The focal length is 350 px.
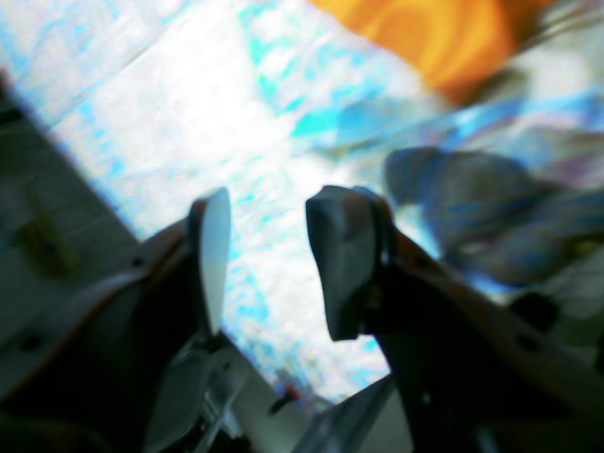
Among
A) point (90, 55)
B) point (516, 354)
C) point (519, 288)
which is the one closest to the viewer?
point (516, 354)

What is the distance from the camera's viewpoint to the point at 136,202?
1.520 ft

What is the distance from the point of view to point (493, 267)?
0.543 ft

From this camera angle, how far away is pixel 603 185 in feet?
0.41

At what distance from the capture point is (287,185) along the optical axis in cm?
24.0

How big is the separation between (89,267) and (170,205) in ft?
6.25

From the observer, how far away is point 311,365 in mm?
350

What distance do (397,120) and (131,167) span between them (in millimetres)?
356

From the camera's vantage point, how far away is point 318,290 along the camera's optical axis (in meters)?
0.28

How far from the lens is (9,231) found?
2.13 meters

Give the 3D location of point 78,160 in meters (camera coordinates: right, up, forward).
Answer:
(-0.370, 0.109, 0.561)

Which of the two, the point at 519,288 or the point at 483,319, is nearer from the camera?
the point at 483,319

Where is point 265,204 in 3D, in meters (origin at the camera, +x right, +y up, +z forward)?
(-0.028, 0.017, 0.267)

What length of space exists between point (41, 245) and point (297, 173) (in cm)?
227.0

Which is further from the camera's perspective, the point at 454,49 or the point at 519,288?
the point at 519,288

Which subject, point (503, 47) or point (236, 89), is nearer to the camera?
point (503, 47)

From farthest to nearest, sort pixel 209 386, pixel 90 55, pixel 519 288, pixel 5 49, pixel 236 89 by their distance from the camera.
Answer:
1. pixel 209 386
2. pixel 5 49
3. pixel 90 55
4. pixel 236 89
5. pixel 519 288

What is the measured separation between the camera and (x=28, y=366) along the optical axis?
5.4 cm

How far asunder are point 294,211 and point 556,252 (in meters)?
0.15

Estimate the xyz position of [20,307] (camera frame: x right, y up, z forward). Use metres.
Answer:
(-1.548, -0.448, 1.835)

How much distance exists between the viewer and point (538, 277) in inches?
6.07

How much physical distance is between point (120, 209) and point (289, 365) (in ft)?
1.17

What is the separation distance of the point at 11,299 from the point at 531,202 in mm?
2434
